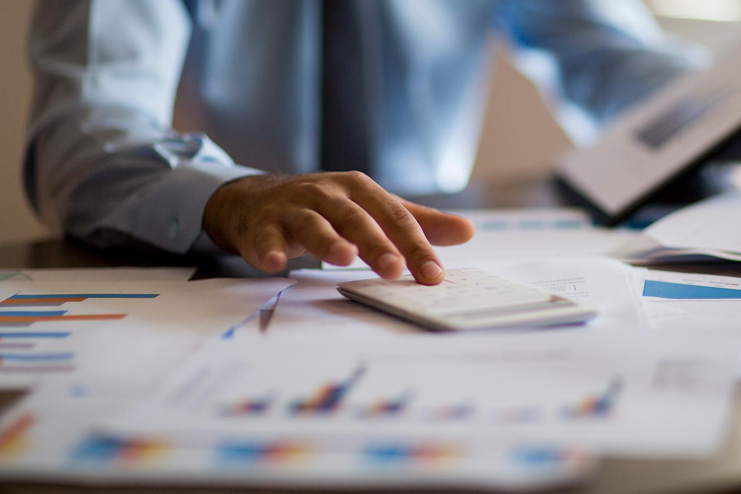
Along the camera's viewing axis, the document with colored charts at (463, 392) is 46.7 cm out.
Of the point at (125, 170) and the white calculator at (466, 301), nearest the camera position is the white calculator at (466, 301).
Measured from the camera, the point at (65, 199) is 81.6 cm away.
